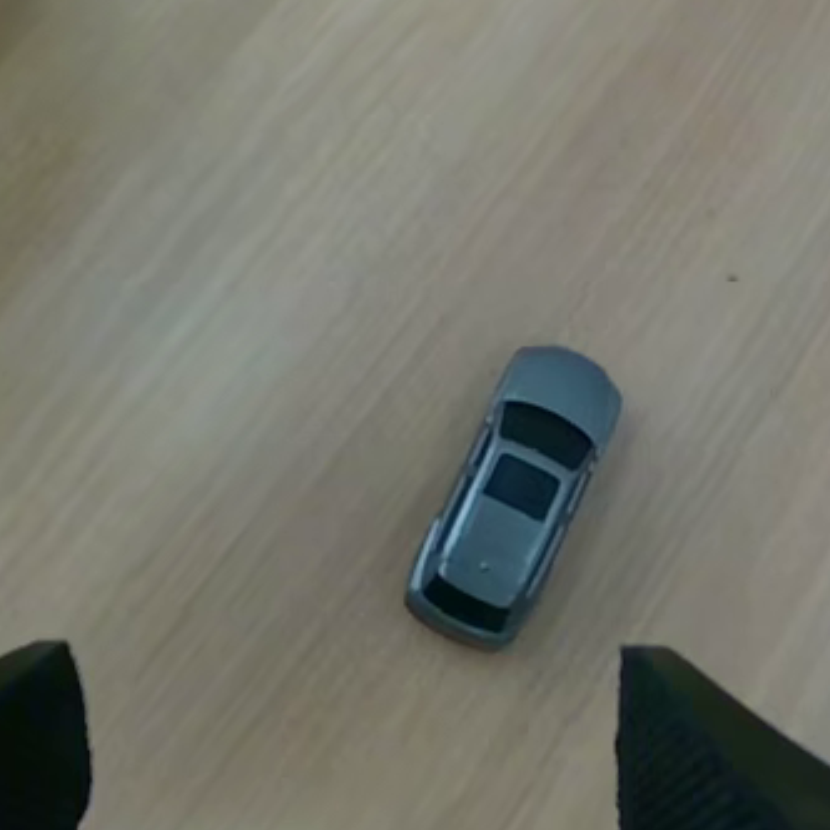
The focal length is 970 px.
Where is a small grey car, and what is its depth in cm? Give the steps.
Pixel: (517, 497)
Edges: (449, 635), (582, 356)
Size in the image = √((582 − 449)² + (635 − 356)²) = 309 px
Actual size ≈ 6.6 cm
Depth = focal length × actual size ÷ size in the image = 970 × 6.6 ÷ 309 = 20.7 cm
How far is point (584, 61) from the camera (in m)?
0.25
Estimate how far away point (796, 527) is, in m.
0.22
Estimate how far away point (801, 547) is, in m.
0.22
